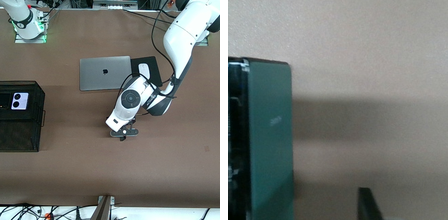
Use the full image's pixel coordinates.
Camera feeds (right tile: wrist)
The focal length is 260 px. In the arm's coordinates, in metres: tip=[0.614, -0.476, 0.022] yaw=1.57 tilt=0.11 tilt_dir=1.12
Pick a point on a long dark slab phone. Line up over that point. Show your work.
Long dark slab phone: at (271, 137)
Spot straight below the gripper: (298, 180)
Error right in the image ≈ -0.015 m
Error up in the image ≈ 0.045 m
Image right, in the arm's axes = (cos(yaw), sin(yaw)) = (cos(1.57), sin(1.57)) = (0.001, 1.000)
Image up, in the arm's axes = (-sin(yaw), cos(yaw)) = (-1.000, 0.001)
Move = error right × image right + error up × image up = -0.015 × (0.001, 1.000) + 0.045 × (-1.000, 0.001) = (-0.045, -0.015) m
New position = tip + move = (0.614, -0.476) + (-0.045, -0.015) = (0.569, -0.491) m
Distance to move = √((-0.045)² + (-0.015)²) = 0.047 m
Already lined up (within 0.02 m)? 0.047 ≥ 0.02, so no
